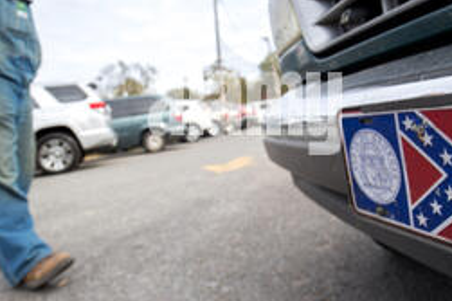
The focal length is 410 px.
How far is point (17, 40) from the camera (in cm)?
193.1
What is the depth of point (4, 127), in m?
1.881
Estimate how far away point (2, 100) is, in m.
1.868
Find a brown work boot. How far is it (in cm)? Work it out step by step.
Location: (47, 271)
Endpoints: (22, 285), (69, 255)
Apparent span = √((69 − 22)² + (285 − 255)²) = 56 px
True span ≈ 25.0 cm
Depth = focal length × true span / apparent span = 410 × 25.0 / 56 = 183.0 cm
